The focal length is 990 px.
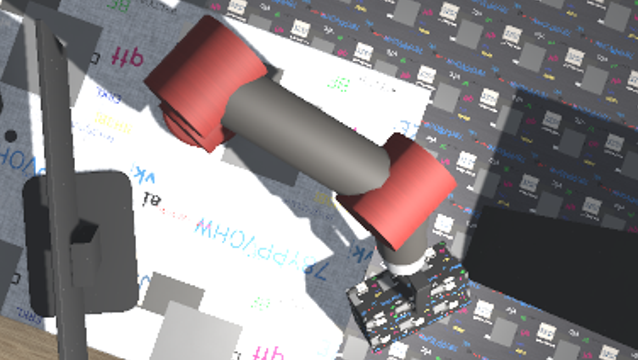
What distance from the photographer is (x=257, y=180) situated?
154.8cm

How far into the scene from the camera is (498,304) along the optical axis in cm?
254.7

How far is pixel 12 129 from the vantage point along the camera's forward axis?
1477mm

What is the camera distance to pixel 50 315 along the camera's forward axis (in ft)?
4.883

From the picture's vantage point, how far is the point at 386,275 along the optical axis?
148.5 centimetres

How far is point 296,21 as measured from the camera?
2.432m

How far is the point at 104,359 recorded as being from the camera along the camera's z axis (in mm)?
2102

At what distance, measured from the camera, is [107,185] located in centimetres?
149.7

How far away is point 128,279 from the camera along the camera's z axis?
150.8cm
